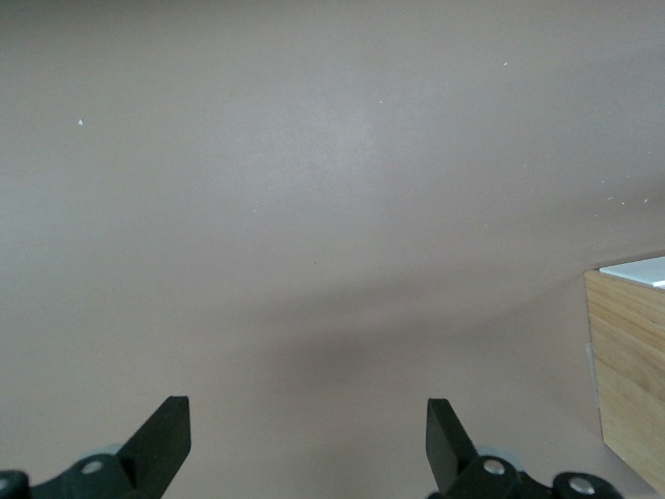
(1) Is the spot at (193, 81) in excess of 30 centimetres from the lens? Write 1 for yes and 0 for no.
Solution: 1
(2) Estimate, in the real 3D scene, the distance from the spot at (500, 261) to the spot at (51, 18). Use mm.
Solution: 665 millimetres
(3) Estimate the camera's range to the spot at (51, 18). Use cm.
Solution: 51.4 centimetres
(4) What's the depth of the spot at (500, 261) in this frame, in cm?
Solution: 54.2 centimetres
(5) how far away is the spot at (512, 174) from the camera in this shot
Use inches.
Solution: 20.7 inches
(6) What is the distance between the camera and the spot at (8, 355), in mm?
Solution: 574 millimetres
